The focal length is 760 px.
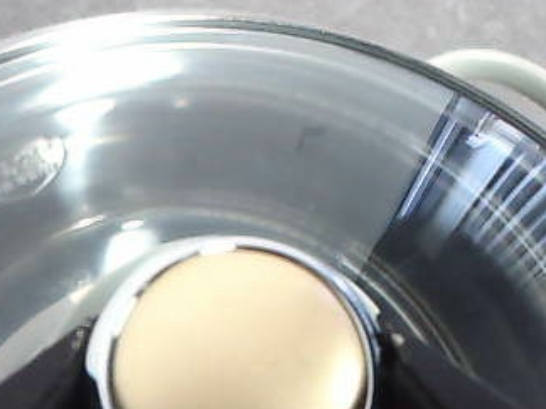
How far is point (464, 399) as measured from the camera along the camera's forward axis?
100 mm

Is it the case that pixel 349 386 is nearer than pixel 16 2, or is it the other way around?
pixel 349 386

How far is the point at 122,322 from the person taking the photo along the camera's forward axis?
10.8 centimetres

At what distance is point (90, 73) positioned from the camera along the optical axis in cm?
20.1

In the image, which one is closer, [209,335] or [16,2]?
[209,335]

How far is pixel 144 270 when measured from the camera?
11.3cm

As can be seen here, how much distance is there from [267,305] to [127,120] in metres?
0.11

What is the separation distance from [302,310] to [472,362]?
0.414 feet

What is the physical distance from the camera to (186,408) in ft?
0.33

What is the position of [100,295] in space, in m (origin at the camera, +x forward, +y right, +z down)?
(0.159, -0.036, 0.019)

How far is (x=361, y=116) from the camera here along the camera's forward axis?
0.21 metres

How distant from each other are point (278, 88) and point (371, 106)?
26 mm

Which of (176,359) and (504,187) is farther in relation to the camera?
(504,187)

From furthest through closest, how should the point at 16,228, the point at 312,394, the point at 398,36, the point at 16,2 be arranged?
the point at 398,36 → the point at 16,2 → the point at 16,228 → the point at 312,394

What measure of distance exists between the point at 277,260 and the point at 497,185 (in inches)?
4.60

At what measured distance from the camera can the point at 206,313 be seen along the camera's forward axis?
107mm

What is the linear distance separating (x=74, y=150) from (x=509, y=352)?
0.13m

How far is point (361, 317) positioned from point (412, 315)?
116mm

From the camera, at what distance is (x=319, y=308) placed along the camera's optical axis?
4.27 inches

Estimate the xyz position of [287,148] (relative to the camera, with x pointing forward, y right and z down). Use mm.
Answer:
(215, 4, -16)

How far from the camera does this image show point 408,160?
215 mm

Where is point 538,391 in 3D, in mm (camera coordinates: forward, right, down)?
(210, 71, 50)

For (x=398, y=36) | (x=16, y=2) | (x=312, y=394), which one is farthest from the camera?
(x=398, y=36)
